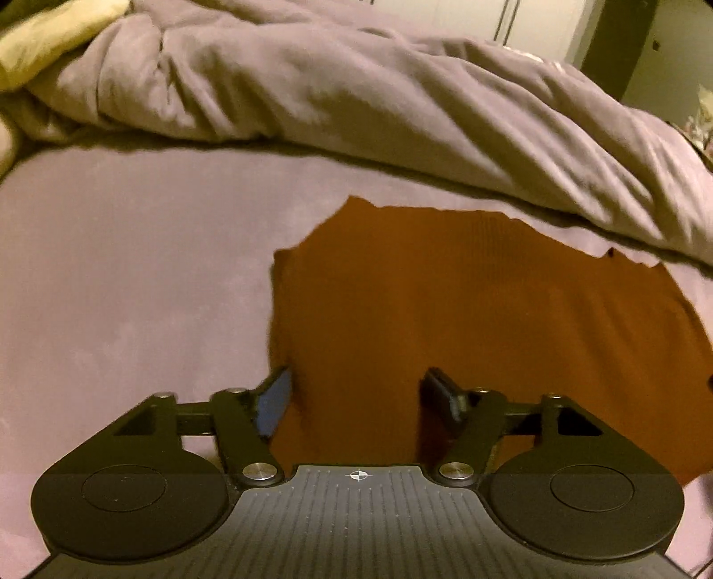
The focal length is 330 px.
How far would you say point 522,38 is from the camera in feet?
4.427

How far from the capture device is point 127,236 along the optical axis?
0.726 ft

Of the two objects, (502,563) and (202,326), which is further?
(202,326)

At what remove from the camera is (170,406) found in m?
0.084

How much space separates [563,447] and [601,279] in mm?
257

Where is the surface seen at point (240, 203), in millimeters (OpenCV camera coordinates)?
(-98, -77, 263)

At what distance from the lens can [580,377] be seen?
0.171 meters

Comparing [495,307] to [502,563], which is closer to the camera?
[502,563]

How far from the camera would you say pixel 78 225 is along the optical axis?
8.61 inches

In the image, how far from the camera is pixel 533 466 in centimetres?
5.8

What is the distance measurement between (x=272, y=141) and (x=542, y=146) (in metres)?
0.294

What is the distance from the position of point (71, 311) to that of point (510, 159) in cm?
40.6

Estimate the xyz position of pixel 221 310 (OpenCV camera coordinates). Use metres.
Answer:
(-0.085, 0.009, 0.197)

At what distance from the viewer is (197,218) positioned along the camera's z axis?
0.245 m

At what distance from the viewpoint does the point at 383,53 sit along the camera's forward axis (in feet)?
0.917

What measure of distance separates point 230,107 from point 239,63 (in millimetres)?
48

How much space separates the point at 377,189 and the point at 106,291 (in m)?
0.246

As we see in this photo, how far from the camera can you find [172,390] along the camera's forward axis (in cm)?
16.0

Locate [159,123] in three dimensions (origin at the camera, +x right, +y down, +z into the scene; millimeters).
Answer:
(-214, -186, 281)

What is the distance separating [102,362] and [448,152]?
33.6 centimetres

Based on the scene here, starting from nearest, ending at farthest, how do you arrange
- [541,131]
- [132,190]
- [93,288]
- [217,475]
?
[217,475], [93,288], [132,190], [541,131]

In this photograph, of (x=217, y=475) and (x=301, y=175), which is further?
(x=301, y=175)

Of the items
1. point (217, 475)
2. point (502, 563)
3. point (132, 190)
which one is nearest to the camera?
point (502, 563)
